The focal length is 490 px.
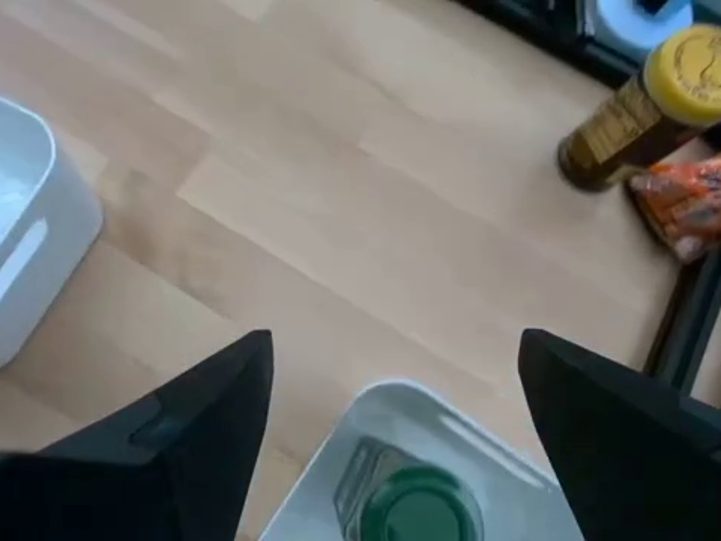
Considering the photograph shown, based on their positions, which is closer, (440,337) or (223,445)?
(223,445)

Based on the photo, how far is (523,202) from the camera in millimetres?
332

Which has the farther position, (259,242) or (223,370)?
(259,242)

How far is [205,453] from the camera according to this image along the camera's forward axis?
70 millimetres

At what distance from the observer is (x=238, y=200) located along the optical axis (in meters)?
0.312

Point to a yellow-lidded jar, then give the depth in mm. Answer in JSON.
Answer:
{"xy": [654, 92], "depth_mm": 250}

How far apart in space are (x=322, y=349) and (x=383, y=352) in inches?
1.48

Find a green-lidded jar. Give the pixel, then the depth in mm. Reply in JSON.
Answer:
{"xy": [418, 504], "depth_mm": 193}

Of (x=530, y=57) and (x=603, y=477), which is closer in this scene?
(x=603, y=477)

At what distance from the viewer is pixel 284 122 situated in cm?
32.9

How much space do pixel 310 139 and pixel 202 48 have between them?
0.333 ft

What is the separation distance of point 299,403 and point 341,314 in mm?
58

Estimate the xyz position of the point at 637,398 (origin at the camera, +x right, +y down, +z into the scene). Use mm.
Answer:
(42, 19, 74)

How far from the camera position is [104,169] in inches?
12.10

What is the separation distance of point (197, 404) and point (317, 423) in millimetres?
225

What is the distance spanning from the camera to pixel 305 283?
30.3cm

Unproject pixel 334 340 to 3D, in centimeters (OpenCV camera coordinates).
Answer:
(-1.6, 4.2, 29.6)

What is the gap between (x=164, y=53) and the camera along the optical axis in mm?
331

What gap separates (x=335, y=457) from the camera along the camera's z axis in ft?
0.883
